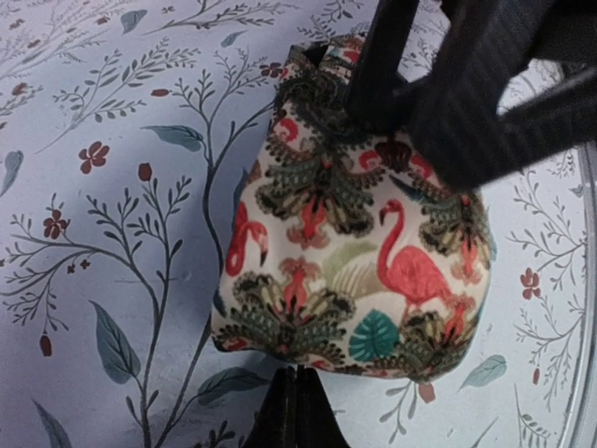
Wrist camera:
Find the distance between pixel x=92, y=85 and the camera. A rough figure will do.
~6 in

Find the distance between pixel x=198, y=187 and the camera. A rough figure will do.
~5 in

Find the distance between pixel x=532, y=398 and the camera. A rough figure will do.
~4 in

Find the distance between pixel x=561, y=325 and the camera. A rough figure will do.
~5 in

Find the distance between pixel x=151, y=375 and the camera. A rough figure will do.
~4 in

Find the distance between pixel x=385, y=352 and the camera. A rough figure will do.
~3 in

